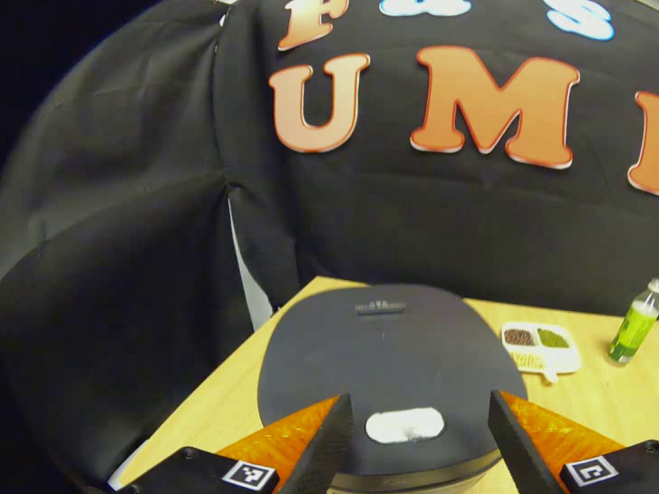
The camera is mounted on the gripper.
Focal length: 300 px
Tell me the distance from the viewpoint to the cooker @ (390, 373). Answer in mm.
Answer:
208
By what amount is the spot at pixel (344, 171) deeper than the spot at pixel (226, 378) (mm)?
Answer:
282
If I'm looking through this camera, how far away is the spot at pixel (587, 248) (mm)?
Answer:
482
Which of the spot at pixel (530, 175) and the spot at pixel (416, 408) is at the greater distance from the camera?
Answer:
spot at pixel (530, 175)
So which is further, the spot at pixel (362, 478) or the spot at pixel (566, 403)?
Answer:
spot at pixel (566, 403)
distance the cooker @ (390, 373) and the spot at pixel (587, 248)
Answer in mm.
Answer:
631
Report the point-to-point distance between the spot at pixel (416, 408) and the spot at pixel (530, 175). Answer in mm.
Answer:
602
